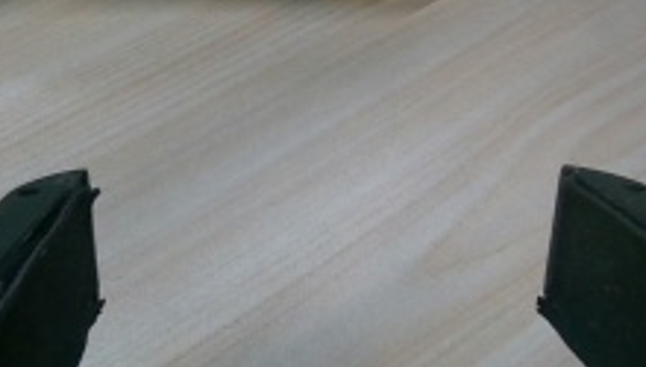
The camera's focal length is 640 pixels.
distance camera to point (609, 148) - 6.6 in
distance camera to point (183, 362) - 5.1 in
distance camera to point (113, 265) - 5.4 in
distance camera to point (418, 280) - 5.7 in
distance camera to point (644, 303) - 3.0 in
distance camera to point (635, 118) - 6.8 in
